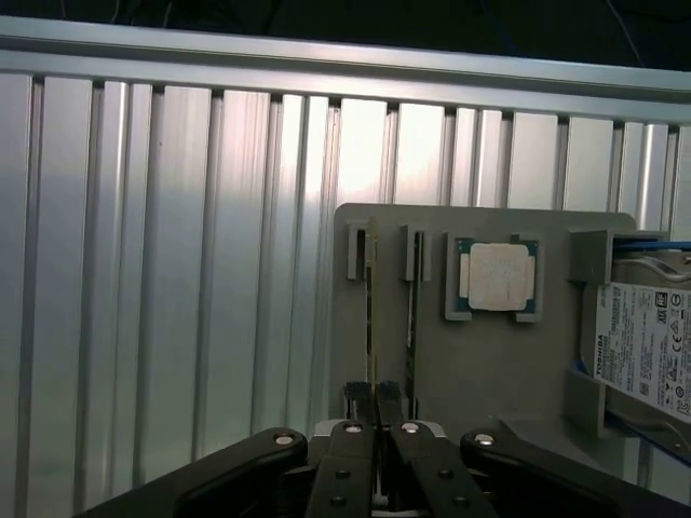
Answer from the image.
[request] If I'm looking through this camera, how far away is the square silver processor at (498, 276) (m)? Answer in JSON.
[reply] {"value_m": 0.274}
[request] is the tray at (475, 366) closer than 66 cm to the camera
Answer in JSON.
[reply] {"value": true}
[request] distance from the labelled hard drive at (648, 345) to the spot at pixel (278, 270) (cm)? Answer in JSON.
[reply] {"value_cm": 22.0}
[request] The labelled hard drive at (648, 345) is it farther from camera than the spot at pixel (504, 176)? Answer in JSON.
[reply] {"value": false}
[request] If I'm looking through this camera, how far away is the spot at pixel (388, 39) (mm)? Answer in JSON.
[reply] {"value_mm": 1122}
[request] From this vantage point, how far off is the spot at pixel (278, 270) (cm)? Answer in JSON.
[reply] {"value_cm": 29.0}
